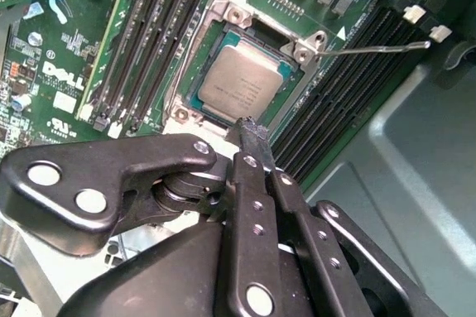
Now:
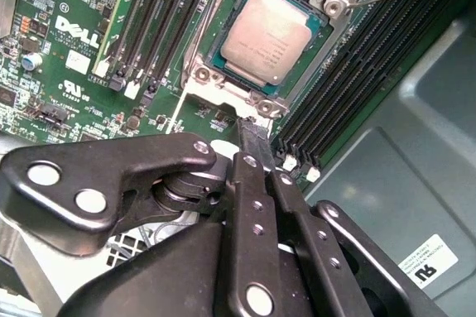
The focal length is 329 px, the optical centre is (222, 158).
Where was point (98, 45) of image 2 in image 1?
[83, 88]
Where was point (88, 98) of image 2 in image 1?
[75, 134]
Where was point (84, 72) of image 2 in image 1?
[70, 111]
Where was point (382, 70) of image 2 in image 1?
[352, 110]
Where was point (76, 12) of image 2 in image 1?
[62, 59]
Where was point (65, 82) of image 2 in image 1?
[53, 120]
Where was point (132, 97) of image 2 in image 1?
[116, 136]
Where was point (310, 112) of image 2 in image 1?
[286, 147]
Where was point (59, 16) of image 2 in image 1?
[46, 62]
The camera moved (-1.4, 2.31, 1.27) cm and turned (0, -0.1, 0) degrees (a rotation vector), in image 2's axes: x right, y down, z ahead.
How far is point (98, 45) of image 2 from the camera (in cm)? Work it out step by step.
Same point in image 1: (83, 88)
Lens distortion: small
Without the rotation = (83, 88) rotated by (0, 0.1, 0) degrees = (84, 88)
Disparity in y = 88 - 45 = 43 px
Pixels from centre = 88 - 158 = -70 px
Depth = (focal length * move down - pixels from centre * move ahead) / disparity = (329 * 2.31 - (-70) * 1.27) / 43 = (759.99 - (-88.9)) / 43 = 848.89 / 43 = 19.7 cm
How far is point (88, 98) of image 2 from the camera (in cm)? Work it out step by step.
Same point in image 1: (75, 134)
Lens distortion: small
Without the rotation = (75, 134) rotated by (0, 0.1, 0) degrees = (76, 134)
Disparity in y = 134 - 98 = 36 px
Pixels from centre = 134 - 158 = -24 px
Depth = (focal length * move down - pixels from centre * move ahead) / disparity = (329 * 2.31 - (-24) * 1.27) / 36 = (759.99 - (-30.48)) / 36 = 790.47 / 36 = 22.0 cm
